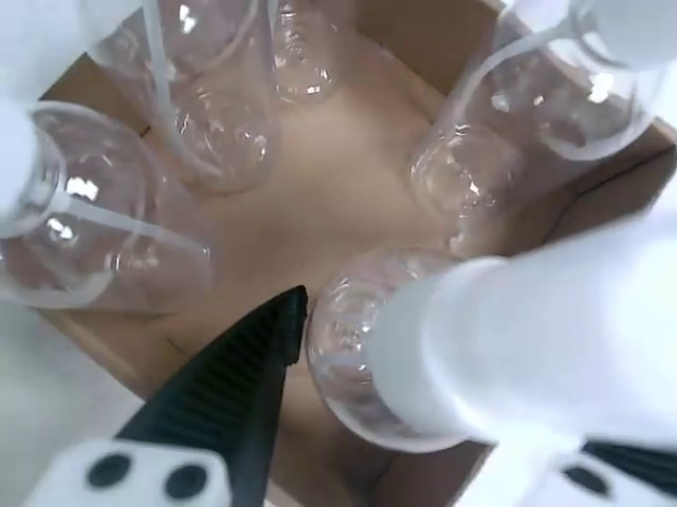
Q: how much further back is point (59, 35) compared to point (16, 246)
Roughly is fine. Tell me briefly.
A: 0.11 m more distance.
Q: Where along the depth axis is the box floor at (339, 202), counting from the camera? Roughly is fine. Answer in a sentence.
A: I'd estimate 0.19 m.
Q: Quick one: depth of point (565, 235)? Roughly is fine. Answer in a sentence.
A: Its depth is about 0.18 m.
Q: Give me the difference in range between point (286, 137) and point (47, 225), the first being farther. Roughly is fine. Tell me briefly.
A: Around 0.11 m deeper.
